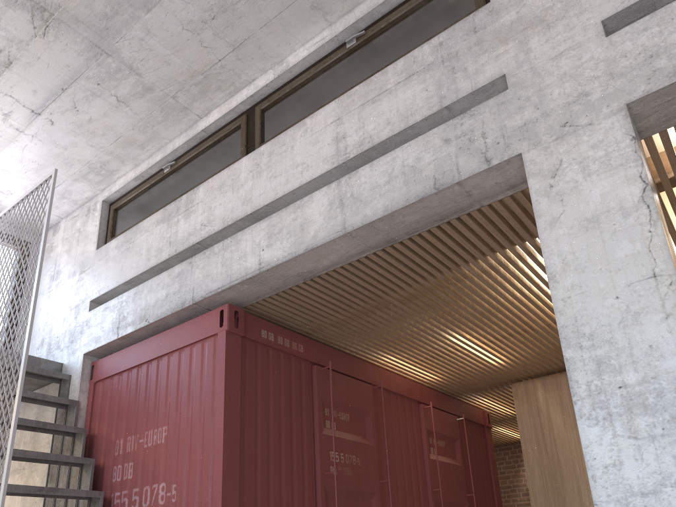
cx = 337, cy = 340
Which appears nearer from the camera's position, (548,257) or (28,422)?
(548,257)

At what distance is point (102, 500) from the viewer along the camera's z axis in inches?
184

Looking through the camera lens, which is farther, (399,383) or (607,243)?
(399,383)

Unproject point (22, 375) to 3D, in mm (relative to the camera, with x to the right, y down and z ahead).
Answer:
(-2119, 236, 3883)

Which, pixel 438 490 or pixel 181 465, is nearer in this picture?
pixel 181 465

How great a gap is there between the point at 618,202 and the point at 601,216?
3.6 inches

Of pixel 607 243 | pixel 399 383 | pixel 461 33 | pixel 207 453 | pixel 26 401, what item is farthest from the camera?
pixel 399 383

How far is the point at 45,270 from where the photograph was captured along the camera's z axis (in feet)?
21.6

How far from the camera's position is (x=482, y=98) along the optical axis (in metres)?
3.47

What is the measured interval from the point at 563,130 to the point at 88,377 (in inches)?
179

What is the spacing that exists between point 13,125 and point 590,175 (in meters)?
4.98

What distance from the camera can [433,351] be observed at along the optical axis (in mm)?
5911

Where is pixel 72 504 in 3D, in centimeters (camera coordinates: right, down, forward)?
(-226, 139, 493)

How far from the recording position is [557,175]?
2932 mm

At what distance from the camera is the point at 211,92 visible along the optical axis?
5.02 meters

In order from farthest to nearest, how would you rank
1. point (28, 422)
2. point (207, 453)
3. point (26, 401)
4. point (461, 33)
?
1. point (26, 401)
2. point (28, 422)
3. point (207, 453)
4. point (461, 33)

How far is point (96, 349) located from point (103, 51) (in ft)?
8.34

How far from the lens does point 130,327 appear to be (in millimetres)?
5103

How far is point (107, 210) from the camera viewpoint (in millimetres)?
6173

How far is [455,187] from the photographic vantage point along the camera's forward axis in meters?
3.36

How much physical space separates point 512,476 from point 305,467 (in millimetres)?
6939

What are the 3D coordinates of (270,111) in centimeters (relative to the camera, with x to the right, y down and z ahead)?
(-57, -191, 484)

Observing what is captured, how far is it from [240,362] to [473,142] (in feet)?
7.57
